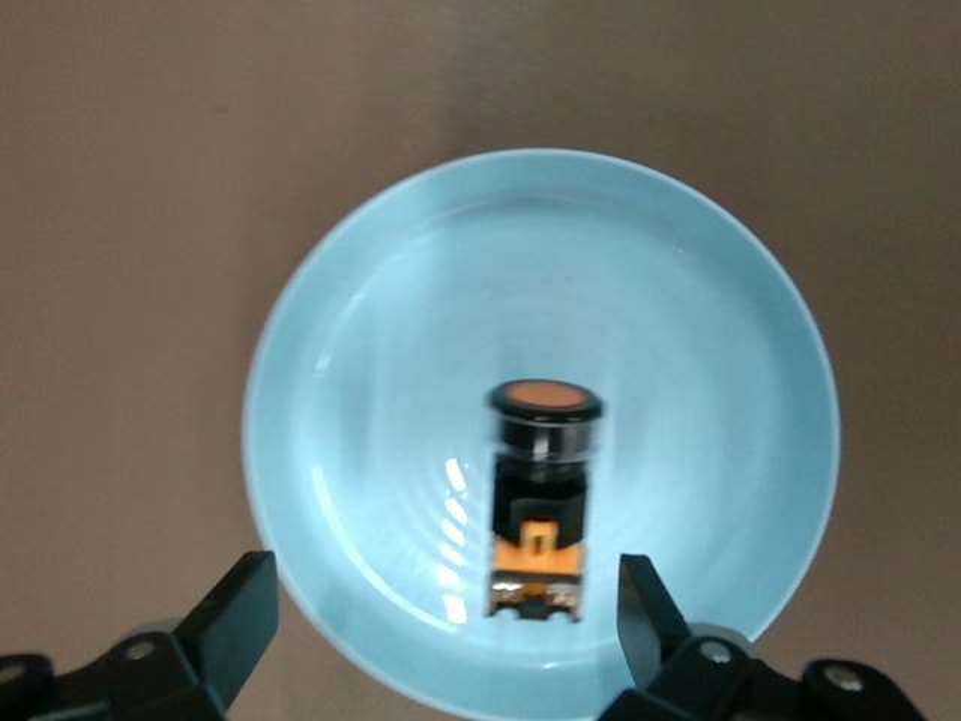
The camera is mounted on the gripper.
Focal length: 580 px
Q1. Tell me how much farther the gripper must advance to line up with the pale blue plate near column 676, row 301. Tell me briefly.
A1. About 1.2 inches, forward only.

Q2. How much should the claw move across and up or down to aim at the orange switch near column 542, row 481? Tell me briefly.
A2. About 1.1 inches to the right and 1.2 inches up.

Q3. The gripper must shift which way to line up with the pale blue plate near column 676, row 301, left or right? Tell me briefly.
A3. Right, no doubt.

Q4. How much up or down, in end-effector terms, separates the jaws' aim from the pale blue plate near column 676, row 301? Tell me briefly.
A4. Estimate: 3.2 inches up.

